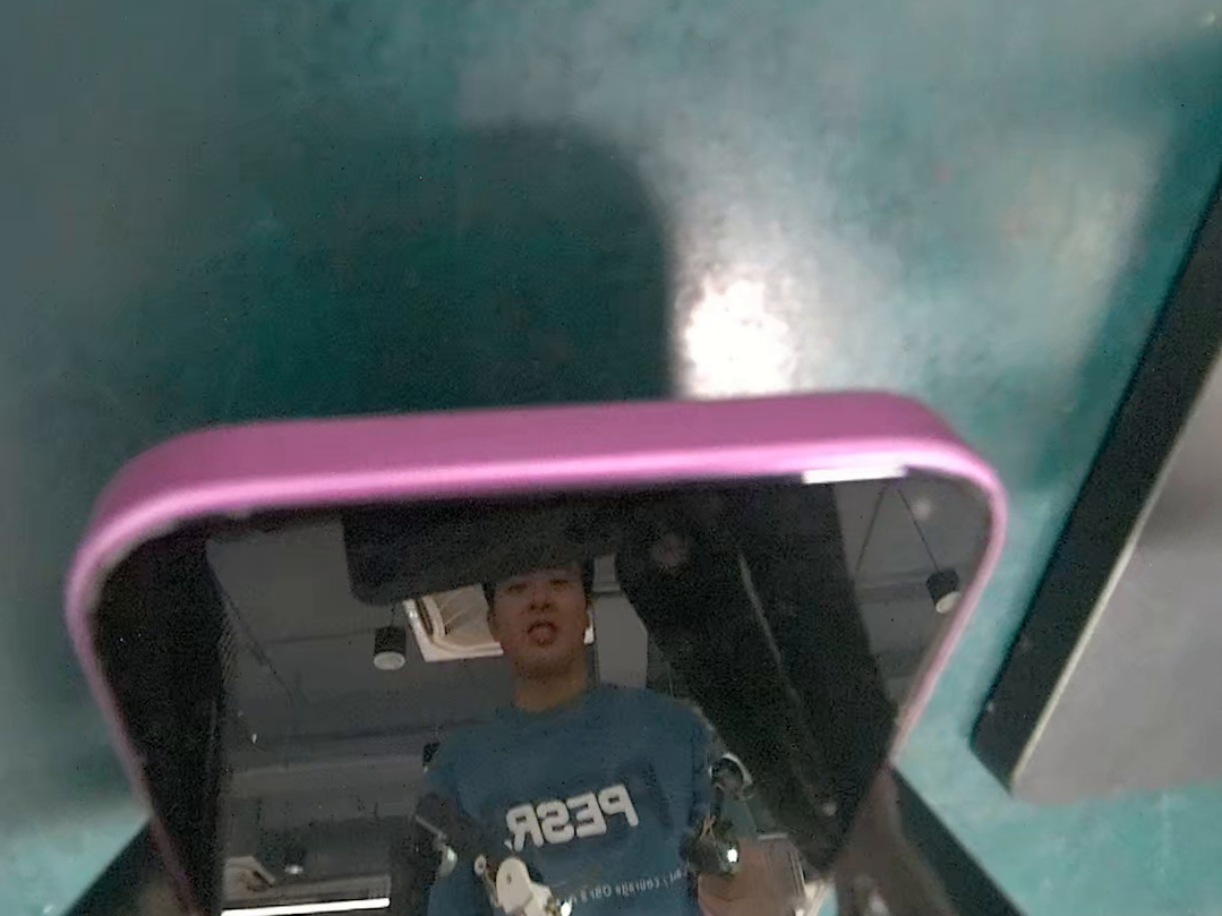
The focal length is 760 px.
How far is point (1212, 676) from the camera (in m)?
0.123
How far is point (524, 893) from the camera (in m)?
0.080
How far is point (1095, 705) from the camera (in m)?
0.119
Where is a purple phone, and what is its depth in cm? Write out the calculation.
Location: (510, 676)
Edge pixels: (123, 760), (913, 724)
Span in pixels = √((913 − 123)² + (760 − 724)²) = 791 px
True span ≈ 7.3 cm
Distance from the camera = focal length × true span / span in pixels = 760 × 7.3 / 791 = 7.0 cm
